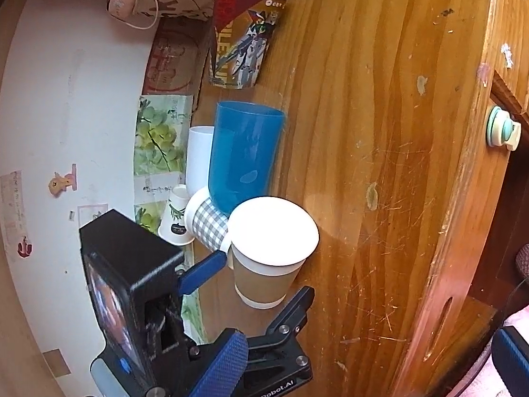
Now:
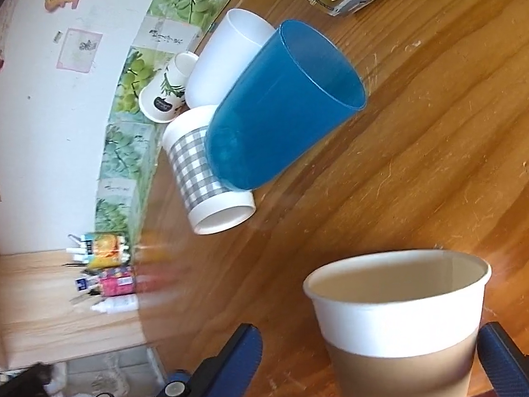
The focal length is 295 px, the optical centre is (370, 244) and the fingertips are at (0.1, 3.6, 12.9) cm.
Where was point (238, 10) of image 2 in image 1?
[194, 128]
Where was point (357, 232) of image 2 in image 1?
[321, 181]
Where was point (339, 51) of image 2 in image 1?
[263, 105]
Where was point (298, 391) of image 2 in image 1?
[358, 347]
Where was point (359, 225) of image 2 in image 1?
[319, 177]
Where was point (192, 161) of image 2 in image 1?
[208, 219]
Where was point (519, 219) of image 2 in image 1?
[382, 90]
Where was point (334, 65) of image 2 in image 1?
[260, 112]
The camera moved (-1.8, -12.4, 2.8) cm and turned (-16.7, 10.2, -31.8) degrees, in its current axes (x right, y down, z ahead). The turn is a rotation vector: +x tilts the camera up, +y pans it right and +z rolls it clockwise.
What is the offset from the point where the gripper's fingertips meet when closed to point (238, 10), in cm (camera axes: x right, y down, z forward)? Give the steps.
Same point in image 1: (194, 128)
Lens distortion: noticeable, but triangulation still works here
With the camera's turn undone = (194, 128) rotated by (16.7, -10.2, 31.8) degrees = (215, -143)
Disparity in y = -143 - 10 = -153 px
Pixels from centre = -143 - 244 = -387 px
Depth = (focal length * move down - pixels from centre * move ahead) / disparity = (295 * (-12.4) - (-387) * 2.8) / (-153) = (-3658 - (-1083.6)) / (-153) = -2574.4 / (-153) = 16.8 cm
Right of the camera: about -10.9 cm
Down from the camera: about -19.4 cm
From the fingertips = (right, down, depth) - fingertips = (-10.9, -19.4, 16.8) - (0.1, 3.6, 12.9) = (-11.0, -23.0, 3.9) cm
Between the fingers? no
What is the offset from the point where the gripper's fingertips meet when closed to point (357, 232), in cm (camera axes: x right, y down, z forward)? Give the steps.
Same point in image 1: (321, 181)
Lens distortion: small
With the camera's turn undone = (321, 181) rotated by (16.7, -10.2, 31.8) degrees = (332, 46)
Disparity in y = 46 - 232 = -186 px
Pixels from centre = 46 - 244 = -198 px
Depth = (focal length * move down - pixels from centre * move ahead) / disparity = (295 * (-12.4) - (-198) * 2.8) / (-186) = (-3658 - (-554.4)) / (-186) = -3103.6 / (-186) = 16.7 cm
Right of the camera = (x - centre x) * depth / focal length = (357 - 370) * 16.7 / 295 = -0.7 cm
Down from the camera = (y - centre y) * depth / focal length = (232 - 244) * 16.7 / 295 = -0.7 cm
From the fingertips = (right, down, depth) - fingertips = (-0.7, -0.7, 16.7) - (0.1, 3.6, 12.9) = (-0.8, -4.3, 3.8) cm
Between the fingers? no
